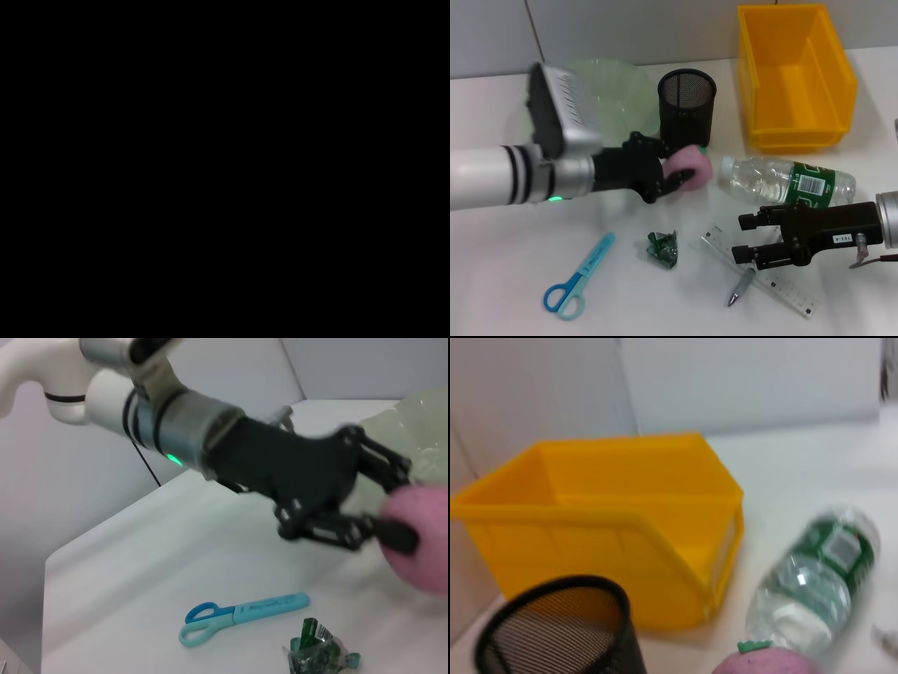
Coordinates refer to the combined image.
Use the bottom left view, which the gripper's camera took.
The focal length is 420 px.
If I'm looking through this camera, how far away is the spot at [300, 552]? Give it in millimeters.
Around 419 mm.
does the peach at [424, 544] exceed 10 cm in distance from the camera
Yes.
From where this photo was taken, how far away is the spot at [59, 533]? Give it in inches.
Around 31.5 in.
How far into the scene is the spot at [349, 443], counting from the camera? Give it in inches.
Around 11.5 in.
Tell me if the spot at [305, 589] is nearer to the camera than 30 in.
Yes.
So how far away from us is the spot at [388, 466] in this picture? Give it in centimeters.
Around 29.6 cm.
